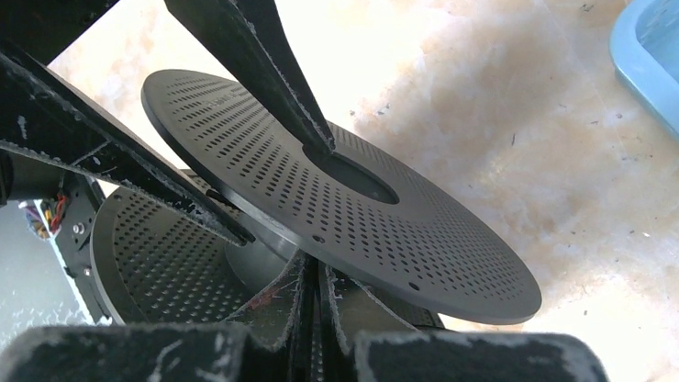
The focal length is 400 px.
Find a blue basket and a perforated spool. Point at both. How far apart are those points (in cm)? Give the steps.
Blue basket: at (670, 32), depth ≈ 20.6 cm
Perforated spool: at (413, 245), depth ≈ 13.0 cm
Difference across the image ≈ 18.3 cm
Depth difference = 20.6 - 13.0 = 7.6 cm
Distance = √(difference across the image² + depth difference²) = √(18.3² + 7.6²) = 19.8 cm
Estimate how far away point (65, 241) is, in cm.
49.9
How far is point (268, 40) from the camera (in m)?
0.095
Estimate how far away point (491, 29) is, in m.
0.255
